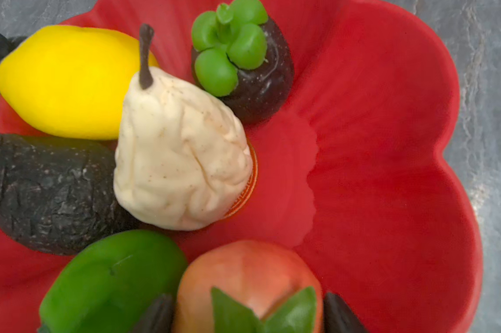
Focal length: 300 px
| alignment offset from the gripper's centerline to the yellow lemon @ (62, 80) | left: 9.4 cm, up: 4.5 cm |
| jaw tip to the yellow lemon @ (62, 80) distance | 13.2 cm |
